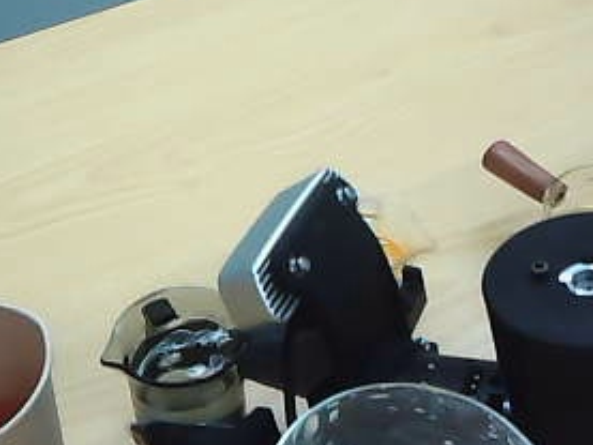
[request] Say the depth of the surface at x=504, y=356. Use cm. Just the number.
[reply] 31.4
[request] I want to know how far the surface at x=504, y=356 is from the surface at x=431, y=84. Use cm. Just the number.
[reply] 37.6
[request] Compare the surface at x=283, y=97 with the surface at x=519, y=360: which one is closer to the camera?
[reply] surface at x=519, y=360
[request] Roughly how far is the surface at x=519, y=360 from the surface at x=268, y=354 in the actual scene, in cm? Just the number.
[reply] 13.5
